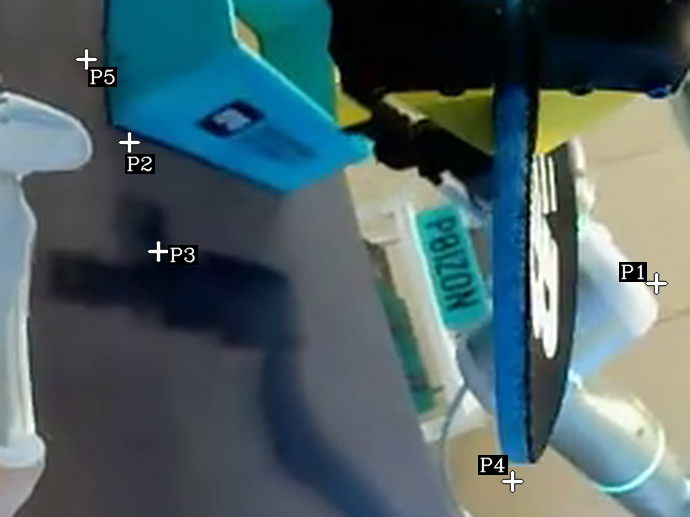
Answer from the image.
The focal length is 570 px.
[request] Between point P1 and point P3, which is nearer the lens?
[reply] Between point P1 and point P3, the nearer to the camera turns out to be point P3.
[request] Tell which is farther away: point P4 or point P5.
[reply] Between point P5 and point P4, the one that lies farther from the camera is point P4.
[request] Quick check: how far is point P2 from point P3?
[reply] Taking depth into account, point P2 and point P3 are 0.108 m apart.
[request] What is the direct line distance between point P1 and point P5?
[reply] distance from point P1 to point P5 is roughly 2.151 m
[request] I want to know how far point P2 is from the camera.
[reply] Along the camera's viewing axis, point P2 is 0.499 m out.
